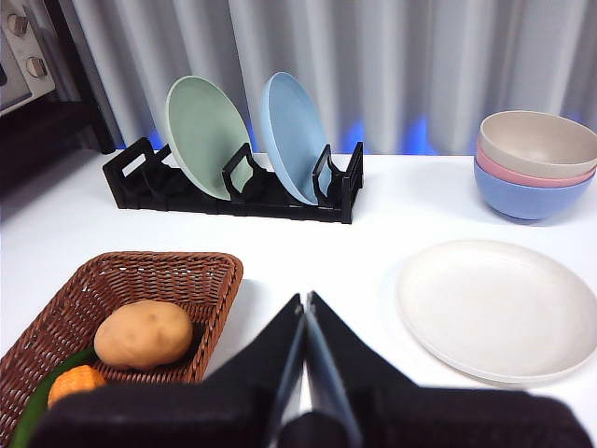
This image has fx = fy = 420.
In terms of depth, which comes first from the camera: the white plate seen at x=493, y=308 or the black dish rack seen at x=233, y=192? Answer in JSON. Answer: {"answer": "white plate"}
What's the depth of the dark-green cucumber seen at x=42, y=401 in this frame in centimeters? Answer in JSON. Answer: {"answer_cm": 37.2}
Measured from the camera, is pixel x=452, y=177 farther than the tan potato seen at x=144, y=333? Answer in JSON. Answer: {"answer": true}
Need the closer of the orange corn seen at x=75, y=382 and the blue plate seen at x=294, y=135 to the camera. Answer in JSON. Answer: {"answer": "orange corn"}
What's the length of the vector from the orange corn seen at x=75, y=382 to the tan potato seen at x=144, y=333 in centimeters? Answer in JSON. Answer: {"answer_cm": 6.5}
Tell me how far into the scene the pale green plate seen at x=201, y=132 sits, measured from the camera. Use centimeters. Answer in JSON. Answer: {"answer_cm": 66.6}
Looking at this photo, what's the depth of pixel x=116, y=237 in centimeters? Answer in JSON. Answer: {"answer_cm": 65.0}
